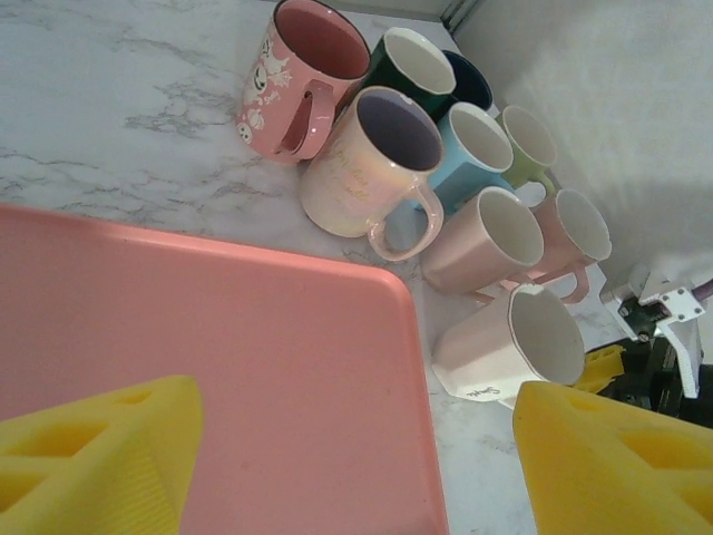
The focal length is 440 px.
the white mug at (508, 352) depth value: 32 cm
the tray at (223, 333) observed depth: 32 cm
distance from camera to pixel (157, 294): 31 cm
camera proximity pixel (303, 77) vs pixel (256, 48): pixel (303, 77)
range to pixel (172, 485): 8 cm
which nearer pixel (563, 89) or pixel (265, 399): pixel (265, 399)
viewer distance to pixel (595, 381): 34 cm
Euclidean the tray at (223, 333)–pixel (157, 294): 5 cm
